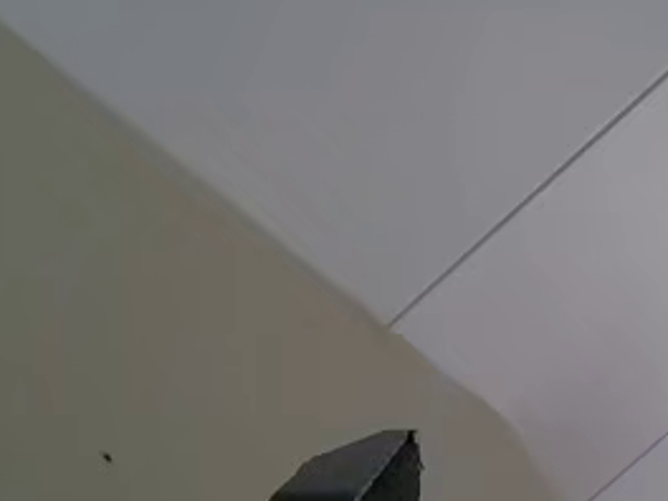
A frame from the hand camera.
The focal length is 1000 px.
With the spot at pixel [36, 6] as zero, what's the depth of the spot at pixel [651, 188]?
24.2 centimeters
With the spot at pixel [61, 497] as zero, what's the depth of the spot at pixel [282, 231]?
49.1 centimeters
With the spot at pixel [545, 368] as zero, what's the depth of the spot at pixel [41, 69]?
-31.4 centimeters
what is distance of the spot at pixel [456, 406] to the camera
80.4 centimeters
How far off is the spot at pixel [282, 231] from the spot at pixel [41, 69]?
20.9 centimeters
